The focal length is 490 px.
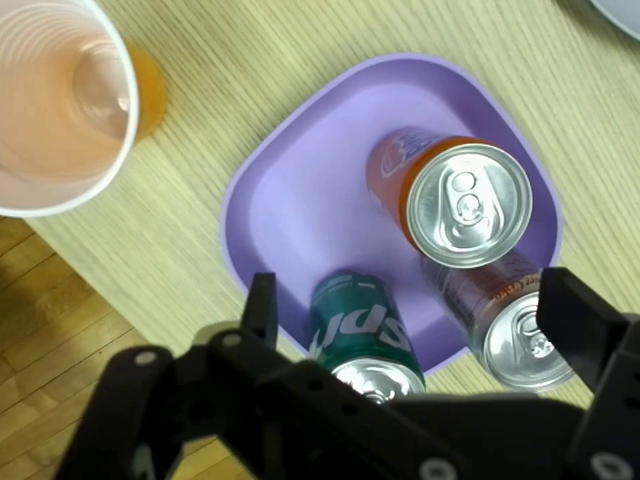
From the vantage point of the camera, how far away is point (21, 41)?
216mm

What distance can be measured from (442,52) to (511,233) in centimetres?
13.8

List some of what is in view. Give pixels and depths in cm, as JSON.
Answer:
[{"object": "orange cup", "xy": [18, 114], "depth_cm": 22.5}, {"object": "silver Diet Coke can", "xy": [526, 343], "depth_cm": 22.6}, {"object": "orange Fanta can", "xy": [465, 203], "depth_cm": 20.6}, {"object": "green Sprite can", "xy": [358, 320], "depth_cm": 26.5}, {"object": "purple plate", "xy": [313, 193], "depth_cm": 30.8}]

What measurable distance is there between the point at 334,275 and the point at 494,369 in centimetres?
12.3

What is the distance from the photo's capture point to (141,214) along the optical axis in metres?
0.313

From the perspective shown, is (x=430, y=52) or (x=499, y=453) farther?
(x=430, y=52)

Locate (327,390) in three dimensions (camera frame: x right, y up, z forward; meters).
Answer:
(0.001, -0.028, 0.091)

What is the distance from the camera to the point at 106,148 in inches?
11.00

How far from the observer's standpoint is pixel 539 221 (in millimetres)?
309

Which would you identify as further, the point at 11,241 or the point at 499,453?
the point at 11,241

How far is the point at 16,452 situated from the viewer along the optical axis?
1.194 m

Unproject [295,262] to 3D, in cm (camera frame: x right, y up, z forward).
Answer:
(-1.6, -1.5, 31.9)

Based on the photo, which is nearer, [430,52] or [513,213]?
[513,213]

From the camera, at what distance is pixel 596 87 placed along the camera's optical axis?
0.303 metres

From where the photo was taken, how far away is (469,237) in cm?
20.9

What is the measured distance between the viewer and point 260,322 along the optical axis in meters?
0.127

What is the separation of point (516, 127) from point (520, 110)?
0.010m

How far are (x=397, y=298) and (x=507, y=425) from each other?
0.239 meters
